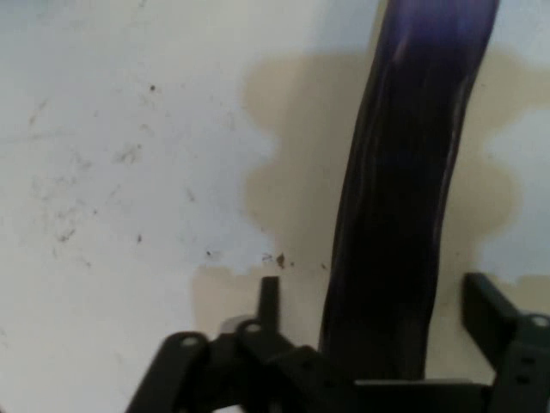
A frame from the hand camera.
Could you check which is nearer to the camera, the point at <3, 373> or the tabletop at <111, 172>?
the tabletop at <111, 172>
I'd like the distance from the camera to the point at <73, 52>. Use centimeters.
19.6cm
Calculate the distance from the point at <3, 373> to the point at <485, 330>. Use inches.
9.0in
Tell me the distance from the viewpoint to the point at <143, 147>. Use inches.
8.0in
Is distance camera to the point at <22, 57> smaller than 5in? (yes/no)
no
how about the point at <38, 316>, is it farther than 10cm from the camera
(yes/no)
yes
